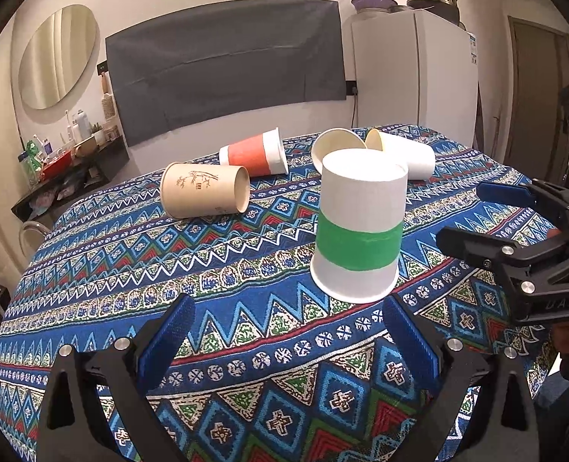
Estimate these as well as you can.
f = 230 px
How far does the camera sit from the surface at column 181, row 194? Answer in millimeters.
225 millimeters

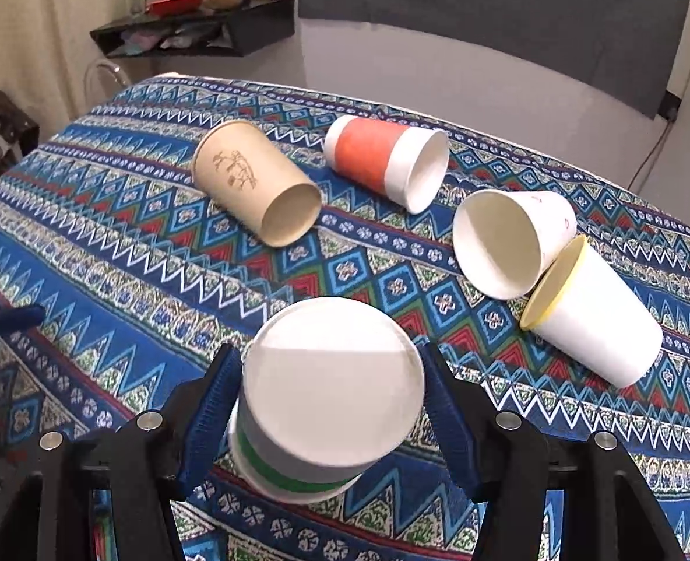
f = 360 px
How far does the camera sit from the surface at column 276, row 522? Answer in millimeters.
143 millimeters

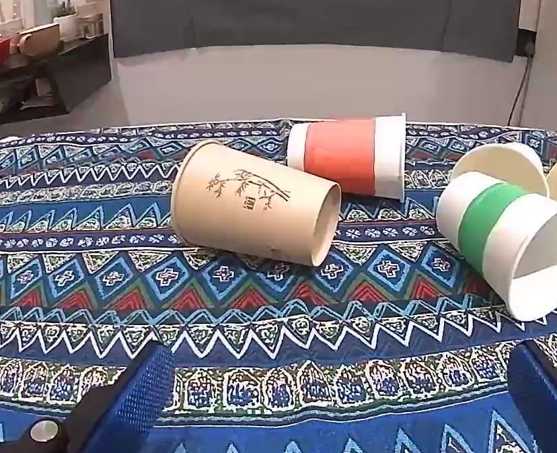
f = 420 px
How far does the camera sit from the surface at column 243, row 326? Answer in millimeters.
218 millimeters

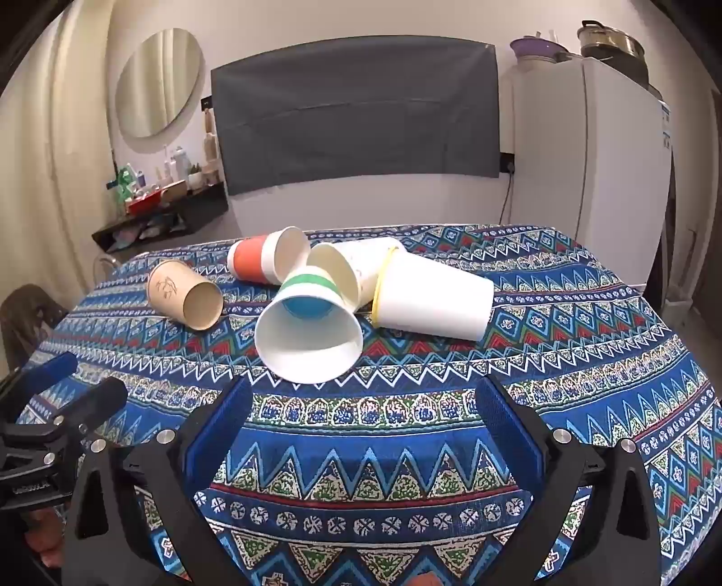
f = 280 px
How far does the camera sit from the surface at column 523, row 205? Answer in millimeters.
910 millimeters

